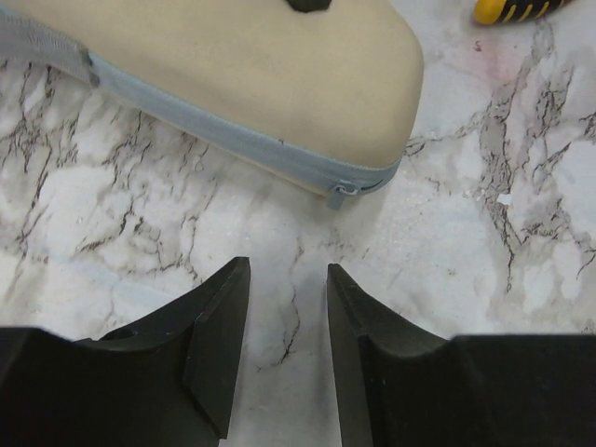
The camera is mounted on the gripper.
- Along the direction of approach, how far does the grey woven strap lie ahead of the tips?
- 56 millimeters.
